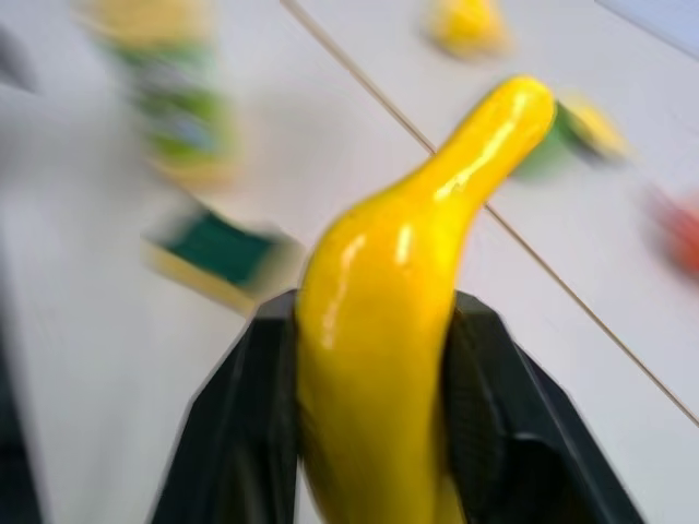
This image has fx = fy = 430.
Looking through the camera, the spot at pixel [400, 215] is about 7.8 centimeters away.
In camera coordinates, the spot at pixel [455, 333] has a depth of 7.2 centimeters.
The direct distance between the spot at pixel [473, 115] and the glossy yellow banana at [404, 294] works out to 4.3 centimeters.
